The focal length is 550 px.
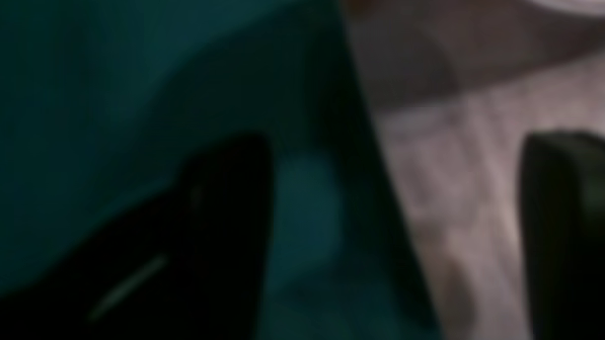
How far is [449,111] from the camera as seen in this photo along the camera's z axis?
0.14 m

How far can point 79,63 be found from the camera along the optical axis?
0.505 feet

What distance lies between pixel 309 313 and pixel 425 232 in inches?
1.51

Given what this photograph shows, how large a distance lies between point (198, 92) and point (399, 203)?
0.192ft

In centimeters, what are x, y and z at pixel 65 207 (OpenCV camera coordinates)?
(-5.9, 1.0, 15.4)

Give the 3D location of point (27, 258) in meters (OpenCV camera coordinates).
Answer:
(-0.068, 0.023, 0.155)

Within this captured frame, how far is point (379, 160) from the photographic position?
143 mm

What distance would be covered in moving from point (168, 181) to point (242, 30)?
0.04m

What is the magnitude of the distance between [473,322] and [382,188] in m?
0.04

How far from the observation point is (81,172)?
15.4 centimetres

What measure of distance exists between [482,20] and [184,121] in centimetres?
7.9

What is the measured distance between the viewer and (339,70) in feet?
0.47

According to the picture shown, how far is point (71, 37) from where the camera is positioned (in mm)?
154

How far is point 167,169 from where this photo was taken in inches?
5.96

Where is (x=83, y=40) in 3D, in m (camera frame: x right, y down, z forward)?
(-0.053, -0.031, 0.154)

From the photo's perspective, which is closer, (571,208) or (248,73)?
(571,208)

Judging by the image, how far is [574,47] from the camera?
0.13 metres

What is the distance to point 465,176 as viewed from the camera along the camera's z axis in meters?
0.13

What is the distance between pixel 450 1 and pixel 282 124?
0.05 metres

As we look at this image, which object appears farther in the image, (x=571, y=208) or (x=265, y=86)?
(x=265, y=86)
